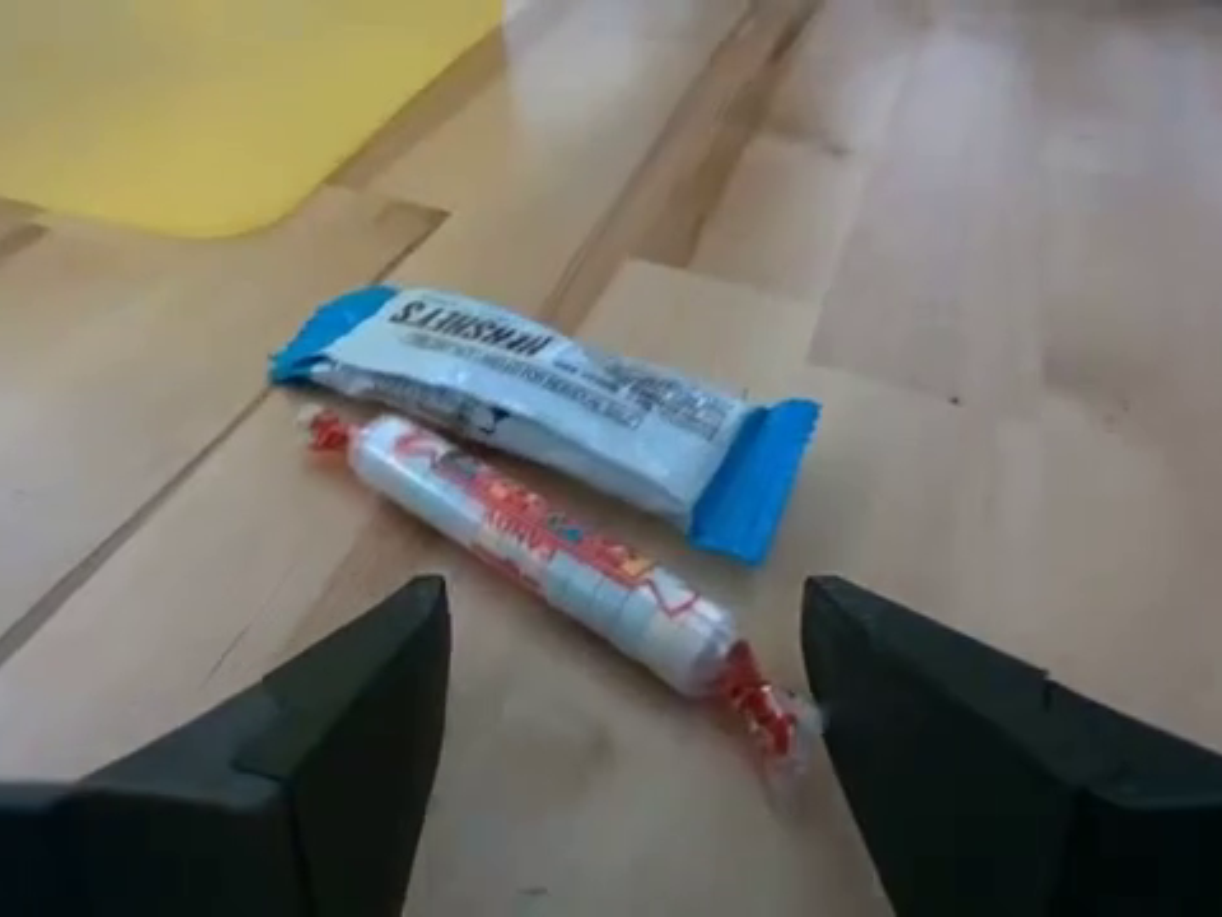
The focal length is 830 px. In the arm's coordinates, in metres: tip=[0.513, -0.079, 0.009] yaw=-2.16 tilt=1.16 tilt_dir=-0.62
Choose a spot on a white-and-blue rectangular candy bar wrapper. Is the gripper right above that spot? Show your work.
White-and-blue rectangular candy bar wrapper: pixel (686, 449)
Spot straight below the gripper: (630, 609)
Gap right in the picture ≈ 0.010 m
Gap up in the picture ≈ 0.027 m
Picture right, in the arm's axes = (cos(yaw), sin(yaw)) = (cos(-2.16), sin(-2.16)) = (-0.556, -0.831)
Picture up, in the arm's axes = (-sin(yaw), cos(yaw)) = (0.831, -0.556)
Move = gap right × picture right + gap up × picture up = 0.010 × (-0.556, -0.831) + 0.027 × (0.831, -0.556) = (0.017, -0.023) m
Goal = tip + move = (0.513, -0.079) + (0.017, -0.023) = (0.530, -0.102) m
Length of the move = √(0.017² + (-0.023)²) = 0.029 m
Lined up (within 0.02 m)? 0.029 ≥ 0.02, so no
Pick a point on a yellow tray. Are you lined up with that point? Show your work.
Yellow tray: pixel (159, 115)
Spot straight below the gripper: (630, 609)
Gap right in the picture ≈ -0.118 m
Gap up in the picture ≈ 0.163 m
Picture right, in the arm's axes = (cos(yaw), sin(yaw)) = (cos(-2.16), sin(-2.16)) = (-0.556, -0.831)
Picture up, in the arm's axes = (-sin(yaw), cos(yaw)) = (0.831, -0.556)
Move = gap right × picture right + gap up × picture up = -0.118 × (-0.556, -0.831) + 0.163 × (0.831, -0.556) = (0.201, 0.007) m
Goal = tip + move = (0.513, -0.079) + (0.201, 0.007) = (0.714, -0.072) m
Length of the move = √(0.201² + 0.007²) = 0.201 m
Lined up (within 0.02 m)? 0.201 ≥ 0.02, so no
